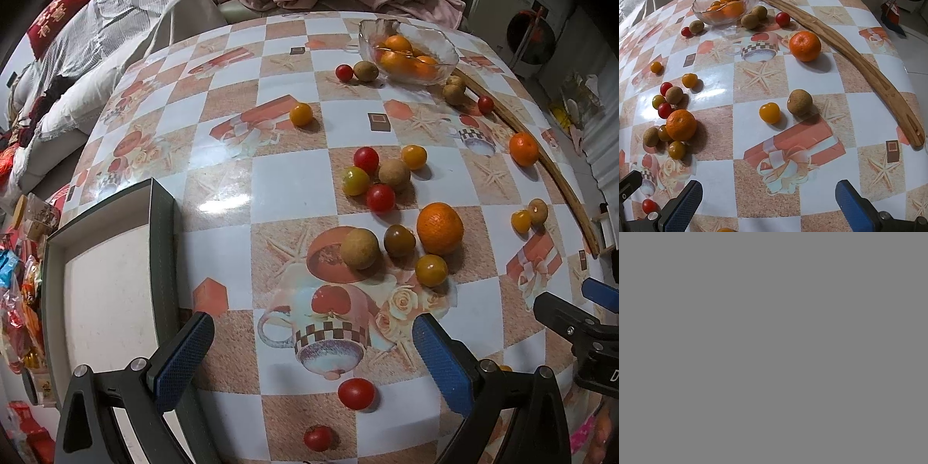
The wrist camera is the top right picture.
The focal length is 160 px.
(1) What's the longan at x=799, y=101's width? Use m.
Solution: 0.025 m.
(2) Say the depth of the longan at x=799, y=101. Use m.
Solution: 0.149 m.
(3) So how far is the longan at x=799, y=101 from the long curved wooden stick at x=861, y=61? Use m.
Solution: 0.108 m.
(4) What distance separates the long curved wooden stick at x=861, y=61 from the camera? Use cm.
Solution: 15.8 cm.
